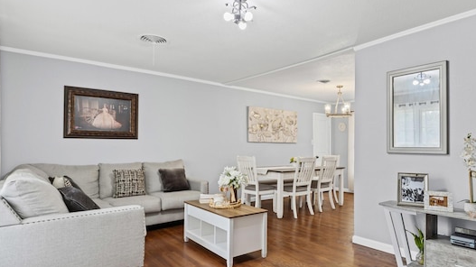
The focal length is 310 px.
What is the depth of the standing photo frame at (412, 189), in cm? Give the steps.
Endpoints: (413, 172), (413, 206)
Real size ≈ 31.2 cm
Size in pixels = 206 - 172 = 34 px
Distance = focal length · real size / size in pixels = 310 · 31.2 / 34 = 284.5 cm
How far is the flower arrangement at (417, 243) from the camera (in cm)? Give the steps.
Endpoints: (409, 230), (421, 264)
Real size ≈ 34.4 cm
Size in pixels = √((421 - 409)² + (264 - 230)²) = 36 px
Distance = focal length · real size / size in pixels = 310 · 34.4 / 36 = 296.2 cm
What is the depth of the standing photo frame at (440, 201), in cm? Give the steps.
Endpoints: (423, 200), (453, 200)
Real size ≈ 25.0 cm
Size in pixels = 453 - 423 = 30 px
Distance = focal length · real size / size in pixels = 310 · 25.0 / 30 = 258.3 cm
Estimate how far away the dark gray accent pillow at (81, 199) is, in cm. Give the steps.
Endpoints: (57, 188), (100, 208)
Real size ≈ 38.7 cm
Size in pixels = √((100 - 57)² + (208 - 188)²) = 47 px
Distance = focal length · real size / size in pixels = 310 · 38.7 / 47 = 255.3 cm
